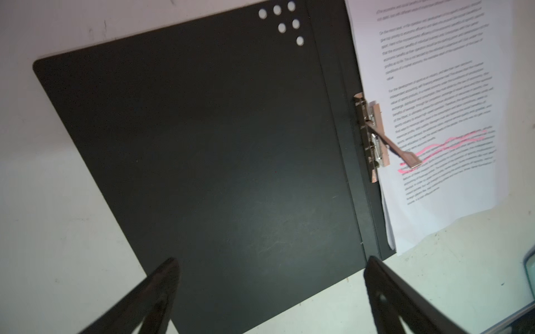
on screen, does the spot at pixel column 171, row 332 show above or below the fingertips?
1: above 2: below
2
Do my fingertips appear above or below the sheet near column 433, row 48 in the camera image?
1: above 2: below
2
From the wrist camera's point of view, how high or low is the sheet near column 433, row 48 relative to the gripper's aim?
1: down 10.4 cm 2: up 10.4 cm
2
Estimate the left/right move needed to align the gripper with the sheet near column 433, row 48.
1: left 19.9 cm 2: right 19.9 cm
2
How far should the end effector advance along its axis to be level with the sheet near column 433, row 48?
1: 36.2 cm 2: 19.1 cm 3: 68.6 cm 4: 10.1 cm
2
